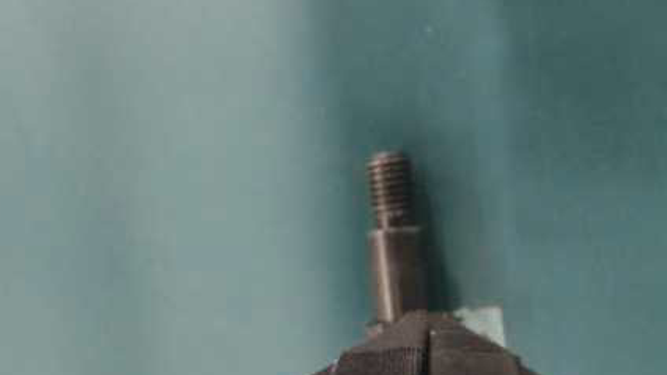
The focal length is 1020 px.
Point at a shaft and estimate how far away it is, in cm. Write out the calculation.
Position in the image: (394, 241)
Endpoints: (370, 238), (420, 234)
Span in pixels = √((420 - 370)² + (238 - 234)²) = 50 px
Physical span ≈ 1.3 cm
Distance from the camera = focal length × physical span / span in pixels = 1020 × 1.3 / 50 = 26.5 cm
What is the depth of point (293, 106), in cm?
25.9
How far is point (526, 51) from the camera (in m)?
0.258
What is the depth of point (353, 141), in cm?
26.0
